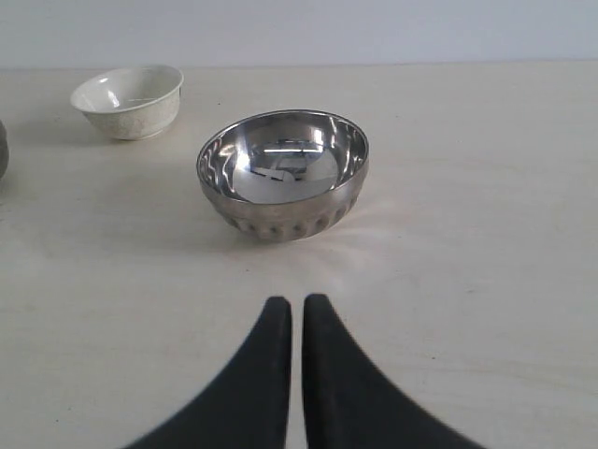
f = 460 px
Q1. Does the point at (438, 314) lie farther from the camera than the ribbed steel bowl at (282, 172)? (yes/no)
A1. No

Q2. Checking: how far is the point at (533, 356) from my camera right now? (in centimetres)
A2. About 27.9 cm

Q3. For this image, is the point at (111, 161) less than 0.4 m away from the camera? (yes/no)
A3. No

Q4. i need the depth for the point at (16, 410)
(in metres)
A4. About 0.281 m

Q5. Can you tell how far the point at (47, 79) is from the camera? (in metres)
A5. About 0.713 m

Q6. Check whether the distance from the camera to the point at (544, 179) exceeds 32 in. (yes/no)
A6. No

